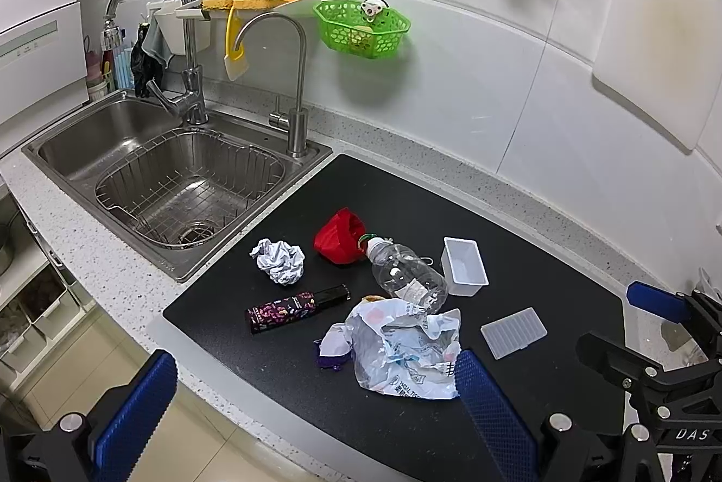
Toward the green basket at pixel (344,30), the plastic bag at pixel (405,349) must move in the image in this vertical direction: up.
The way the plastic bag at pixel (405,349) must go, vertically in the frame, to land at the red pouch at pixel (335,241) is up.
